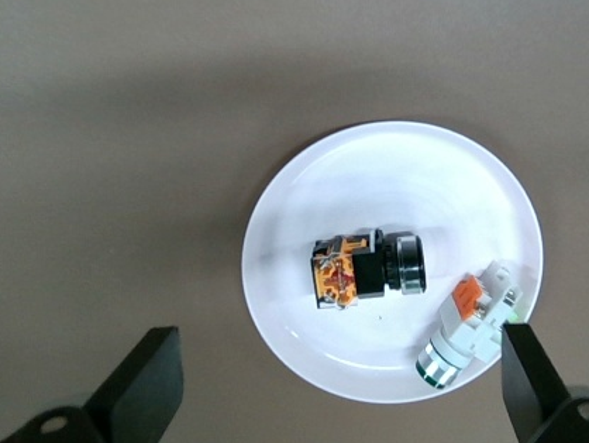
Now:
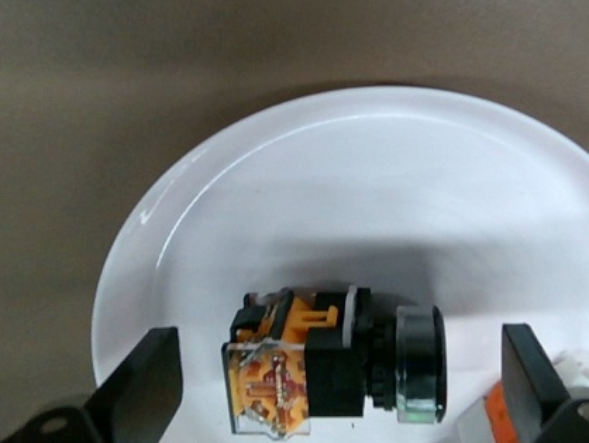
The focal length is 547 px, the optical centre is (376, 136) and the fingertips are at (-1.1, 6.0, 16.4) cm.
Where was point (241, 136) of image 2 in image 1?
[313, 152]
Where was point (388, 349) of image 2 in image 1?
[393, 256]
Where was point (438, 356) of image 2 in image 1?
[419, 257]
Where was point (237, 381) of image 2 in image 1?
[318, 277]
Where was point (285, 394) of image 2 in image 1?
[343, 284]
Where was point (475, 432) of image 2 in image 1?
[448, 309]
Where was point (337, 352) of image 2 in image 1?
[368, 255]
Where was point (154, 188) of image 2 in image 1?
[271, 183]
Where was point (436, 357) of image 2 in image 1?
[418, 258]
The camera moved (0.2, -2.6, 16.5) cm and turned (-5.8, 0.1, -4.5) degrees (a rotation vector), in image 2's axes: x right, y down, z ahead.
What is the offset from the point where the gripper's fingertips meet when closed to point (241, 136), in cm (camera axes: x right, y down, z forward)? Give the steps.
In image 1: (313, 152)
Lens distortion: small
With the camera's turn undone = (313, 152) rotated by (5.8, -0.1, 4.5) degrees = (313, 92)
Shift in x = 313 - 241 = 72 px
Pixels from centre = 313 - 376 = -63 px
Depth = (focal length · move right - pixels from centre · move ahead) / shift = (547 · 0.2 - (-63) · 16.5) / 72 = (109.4 - (-1039.5)) / 72 = 1148.9 / 72 = 16.0 cm
Right of the camera = (x - centre x) · depth / focal length = (241 - 376) · 16.0 / 547 = -3.9 cm
Down from the camera = (y - centre y) · depth / focal length = (136 - 136) · 16.0 / 547 = 0.0 cm
Offset = (right, down, depth) - fingertips = (-3.9, 0.0, 16.0) - (-1.1, 6.0, 16.4) = (-2.8, -6.0, -0.4) cm
Between the fingers? no
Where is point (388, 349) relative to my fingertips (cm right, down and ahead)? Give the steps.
In image 1: (393, 256)
Lens distortion: small
With the camera's turn undone = (393, 256) rotated by (5.8, -0.1, 4.5) degrees = (385, 200)
Shift in y = 200 - 349 = -149 px
Pixels from centre = 200 - 136 = 64 px
Depth = (focal length · move down - pixels from centre · move ahead) / shift = (547 · (-2.6) - 64 · 16.5) / (-149) = (-1422.2 - 1056) / (-149) = -2478.2 / (-149) = 16.6 cm
Right of the camera = (x - centre x) · depth / focal length = (388 - 376) · 16.6 / 547 = 0.4 cm
Down from the camera = (y - centre y) · depth / focal length = (349 - 136) · 16.6 / 547 = 6.5 cm
Offset = (right, down, depth) - fingertips = (0.4, 6.5, 16.6) - (-1.1, 6.0, 16.4) = (1.5, 0.5, 0.2) cm
Between the fingers? yes
